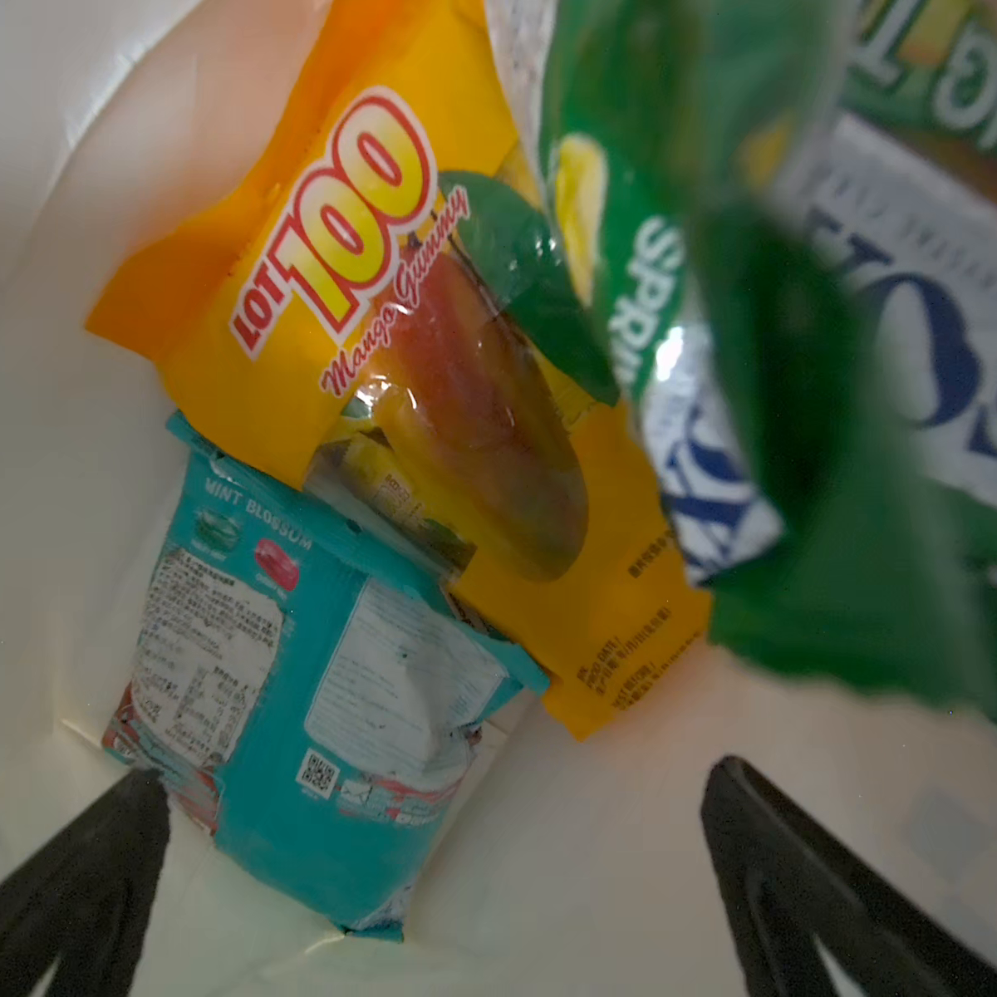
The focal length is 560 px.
Measured sideways from the fingers, the position of the teal packet at (316, 690) is 4 cm to the left.
The approach depth from the fingertips to the teal packet at (316, 690) is about 7 cm.
